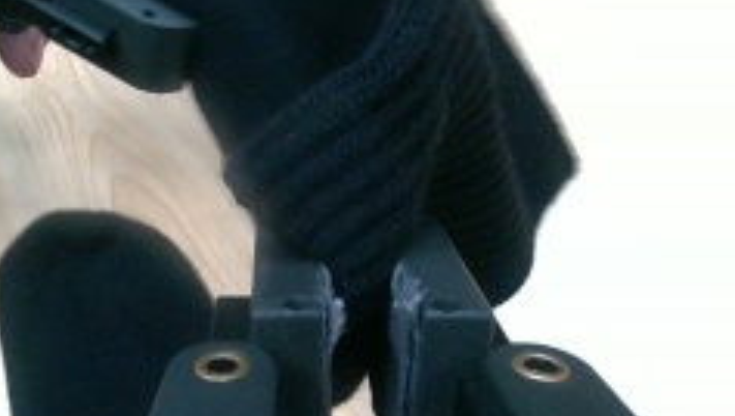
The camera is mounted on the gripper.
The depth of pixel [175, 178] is 0.274 meters.
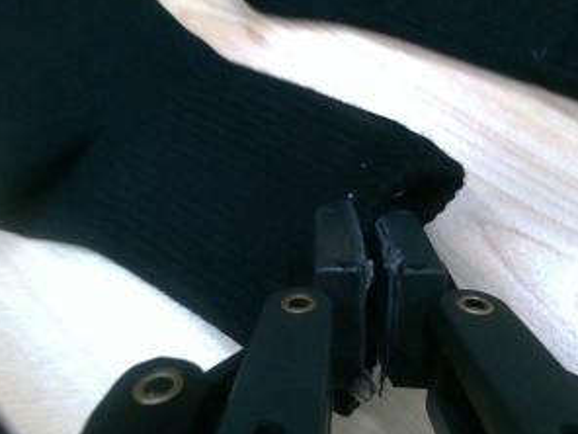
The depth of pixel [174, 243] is 0.104 meters.
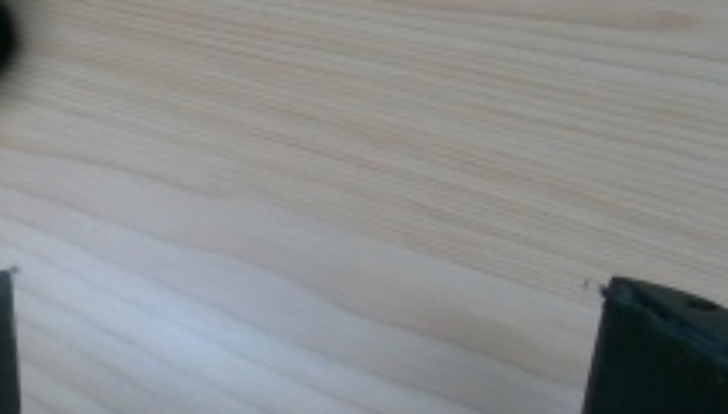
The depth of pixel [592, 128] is 0.191 meters.
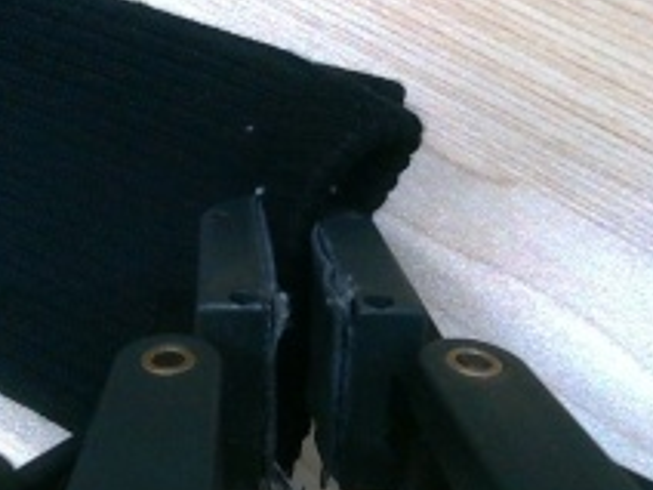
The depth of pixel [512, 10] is 0.145 meters.
